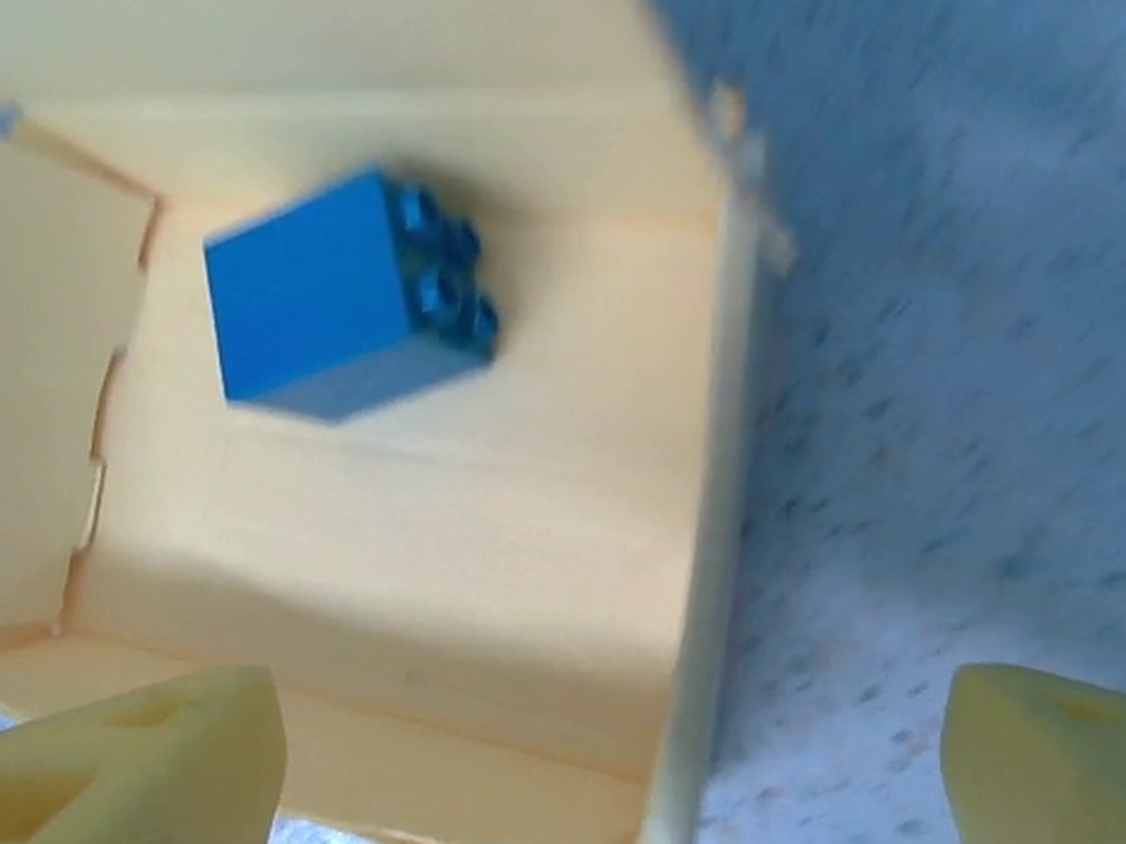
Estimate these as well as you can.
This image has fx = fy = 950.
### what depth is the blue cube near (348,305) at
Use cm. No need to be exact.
Approximately 16 cm.

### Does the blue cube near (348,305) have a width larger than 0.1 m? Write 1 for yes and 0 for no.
0

